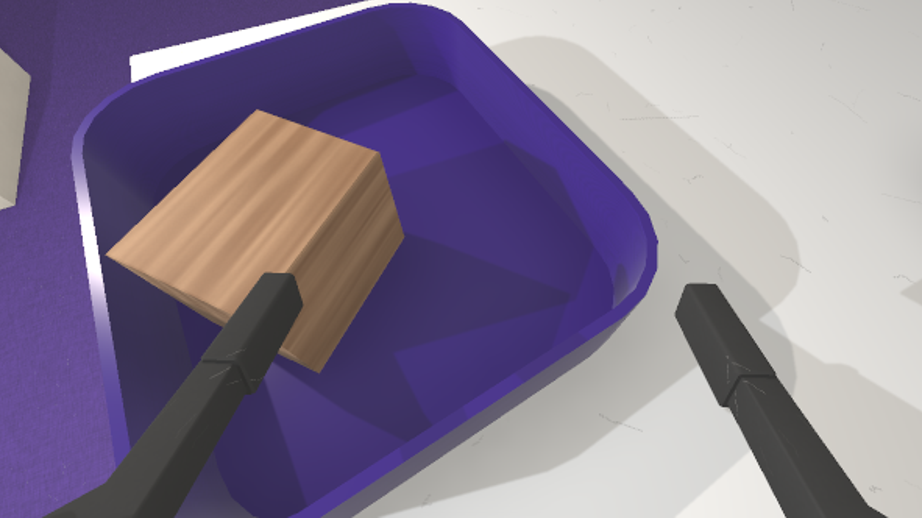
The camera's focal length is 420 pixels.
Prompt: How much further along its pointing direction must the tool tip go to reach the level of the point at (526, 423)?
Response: 1.0 centimetres

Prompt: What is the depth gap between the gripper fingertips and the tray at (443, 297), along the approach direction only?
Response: 5.6 centimetres

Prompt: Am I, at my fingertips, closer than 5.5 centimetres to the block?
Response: no

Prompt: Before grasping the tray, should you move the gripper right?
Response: no

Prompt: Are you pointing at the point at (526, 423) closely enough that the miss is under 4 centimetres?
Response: no

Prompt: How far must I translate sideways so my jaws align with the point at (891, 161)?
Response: right by 23.0 centimetres

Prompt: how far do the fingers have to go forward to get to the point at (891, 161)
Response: 14.3 centimetres

